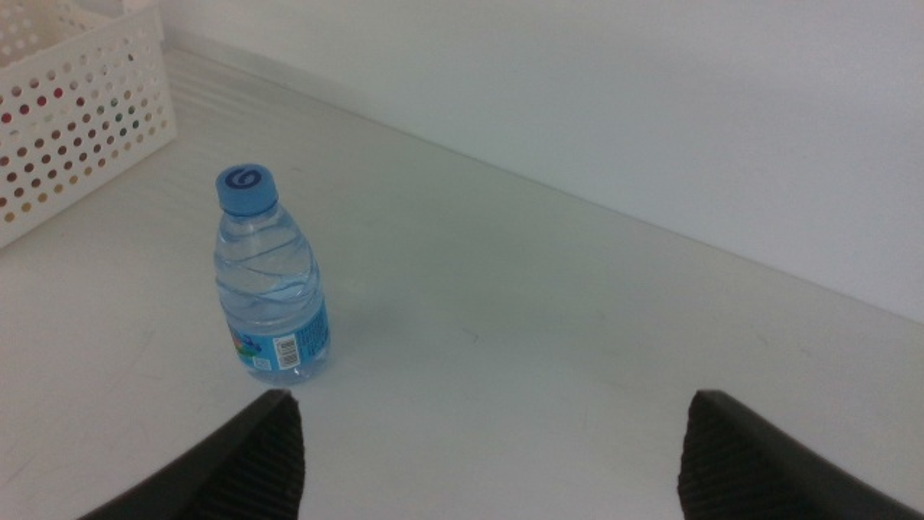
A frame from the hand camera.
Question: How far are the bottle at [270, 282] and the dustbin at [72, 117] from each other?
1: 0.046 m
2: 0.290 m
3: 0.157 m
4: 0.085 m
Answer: 2

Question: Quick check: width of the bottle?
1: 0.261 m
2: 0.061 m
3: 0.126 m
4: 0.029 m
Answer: 2

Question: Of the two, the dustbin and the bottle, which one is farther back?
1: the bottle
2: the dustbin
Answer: 2

